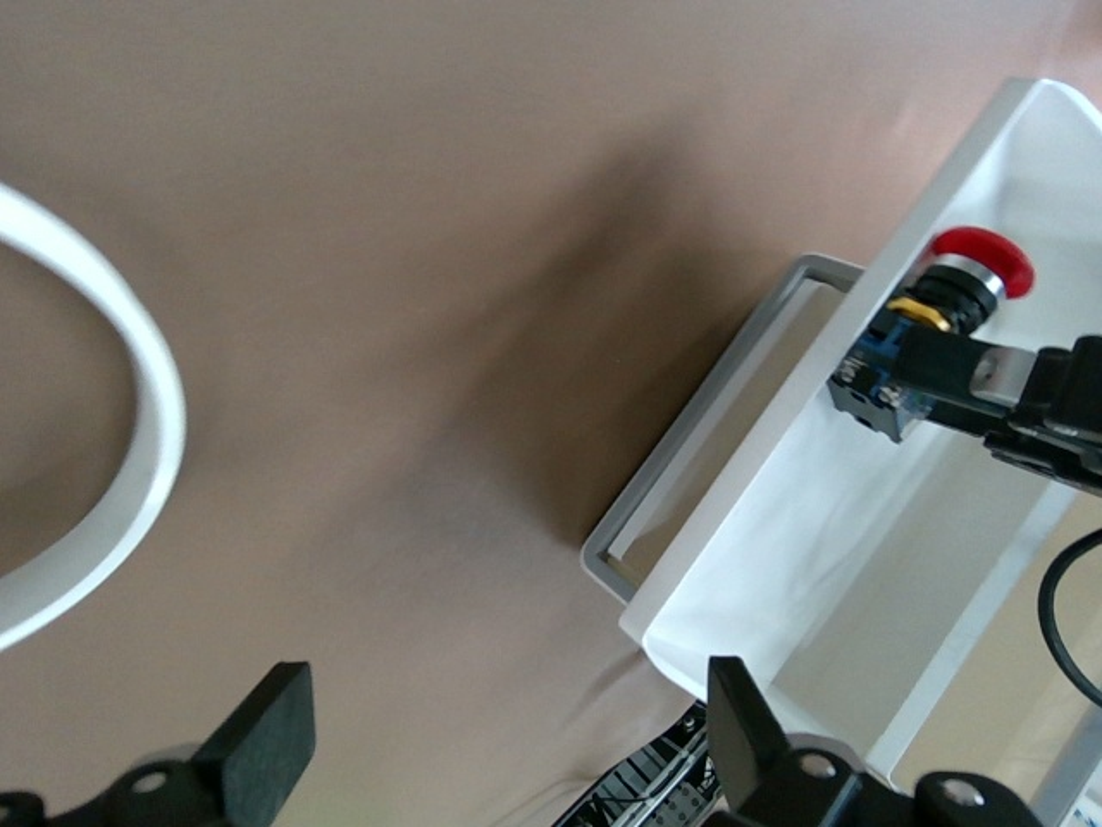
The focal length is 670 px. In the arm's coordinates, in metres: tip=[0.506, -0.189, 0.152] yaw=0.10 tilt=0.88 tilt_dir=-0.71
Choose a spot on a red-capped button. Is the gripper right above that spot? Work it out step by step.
Red-capped button: at (982, 245)
Going straight down, the gripper lands at: (268, 392)
Gap right in the image ≈ 0.256 m
Gap up in the image ≈ 0.032 m
Image right, in the arm's axes = (cos(yaw), sin(yaw)) = (cos(0.10), sin(0.10)) = (0.995, 0.100)
Image up, in the arm's axes = (-sin(yaw), cos(yaw)) = (-0.100, 0.995)
Move = gap right · image right + gap up · image up = 0.256 · (0.995, 0.100) + 0.032 · (-0.100, 0.995) = (0.252, 0.057) m
Goal = tip + move = (0.506, -0.189) + (0.252, 0.057) = (0.758, -0.132) m
Distance to move = √(0.252² + 0.057²) = 0.258 m
Lined up (within 0.02 m)? 0.258 ≥ 0.02, so no
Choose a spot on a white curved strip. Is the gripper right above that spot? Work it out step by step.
White curved strip: at (59, 578)
Going straight down, the gripper lands at: (268, 392)
Gap right in the image ≈ -0.086 m
Gap up in the image ≈ -0.028 m
Image right, in the arm's axes = (cos(yaw), sin(yaw)) = (cos(0.10), sin(0.10)) = (0.995, 0.100)
Image up, in the arm's axes = (-sin(yaw), cos(yaw)) = (-0.100, 0.995)
Move = gap right · image right + gap up · image up = -0.086 · (0.995, 0.100) + (-0.028) · (-0.100, 0.995) = (-0.083, -0.036) m
Goal = tip + move = (0.506, -0.189) + (-0.083, -0.036) = (0.423, -0.225) m
Distance to move = √((-0.083)² + (-0.036)²) = 0.090 m
Lined up (within 0.02 m)? 0.090 ≥ 0.02, so no
